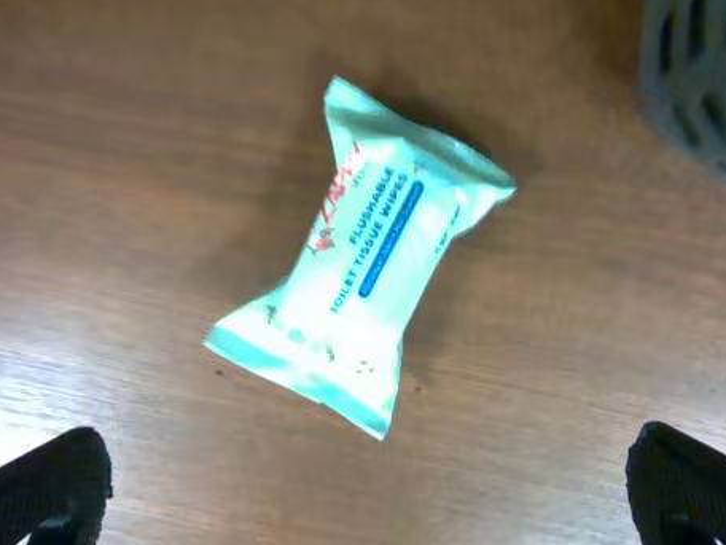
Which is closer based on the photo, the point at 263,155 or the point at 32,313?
the point at 263,155

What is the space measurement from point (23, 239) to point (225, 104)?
119 millimetres

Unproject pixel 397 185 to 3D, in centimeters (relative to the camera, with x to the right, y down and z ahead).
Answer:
(1.3, -3.3, 19.7)

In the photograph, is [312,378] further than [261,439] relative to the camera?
No

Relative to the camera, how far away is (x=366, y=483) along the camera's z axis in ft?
0.839

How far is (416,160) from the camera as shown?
0.197 metres

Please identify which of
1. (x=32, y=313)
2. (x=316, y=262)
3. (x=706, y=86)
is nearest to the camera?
(x=706, y=86)

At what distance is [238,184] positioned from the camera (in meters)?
0.238

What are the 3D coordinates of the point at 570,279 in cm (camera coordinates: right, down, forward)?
(9.5, 0.3, 23.3)

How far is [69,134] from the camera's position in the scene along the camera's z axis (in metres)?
0.241

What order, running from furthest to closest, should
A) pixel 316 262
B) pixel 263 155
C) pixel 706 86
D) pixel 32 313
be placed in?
pixel 32 313, pixel 263 155, pixel 316 262, pixel 706 86

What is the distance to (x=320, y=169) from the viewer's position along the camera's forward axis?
0.769 feet

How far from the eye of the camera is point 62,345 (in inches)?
10.14

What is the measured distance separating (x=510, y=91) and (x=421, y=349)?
0.402ft

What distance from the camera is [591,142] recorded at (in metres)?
0.223

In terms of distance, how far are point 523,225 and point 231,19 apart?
6.21 inches

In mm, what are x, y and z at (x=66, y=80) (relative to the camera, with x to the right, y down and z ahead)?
(-135, -88, 238)

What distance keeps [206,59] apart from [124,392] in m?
0.164

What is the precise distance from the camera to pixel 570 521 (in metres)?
0.250

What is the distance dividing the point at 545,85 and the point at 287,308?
0.145 m

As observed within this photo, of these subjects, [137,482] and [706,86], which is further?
[137,482]

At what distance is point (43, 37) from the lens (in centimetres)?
23.6

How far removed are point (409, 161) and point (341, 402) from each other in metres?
0.104
